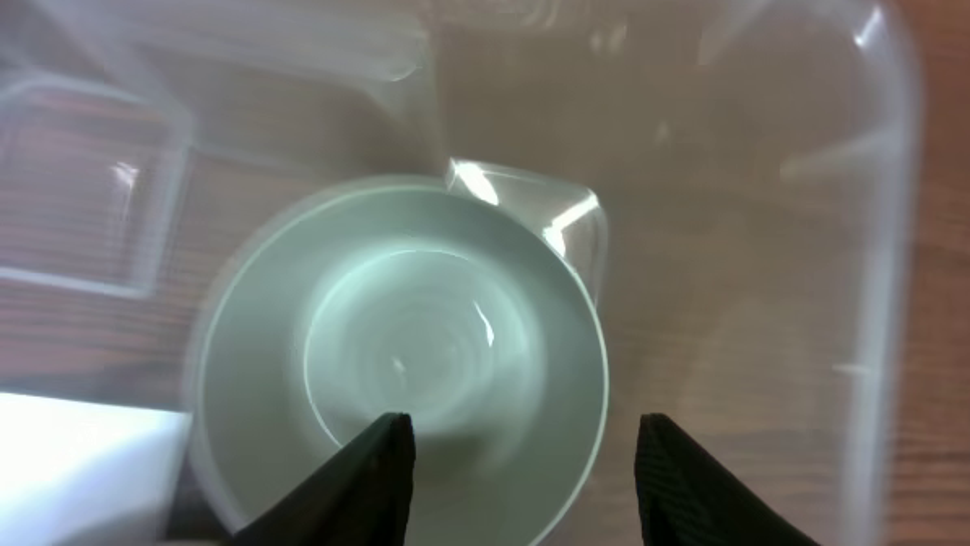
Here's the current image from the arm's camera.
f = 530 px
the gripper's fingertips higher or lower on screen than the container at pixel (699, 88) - Lower.
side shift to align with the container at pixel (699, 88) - Right by 8 centimeters.
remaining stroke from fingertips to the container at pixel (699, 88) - 18 centimeters.
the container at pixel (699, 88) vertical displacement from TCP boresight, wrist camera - Up by 4 centimeters.
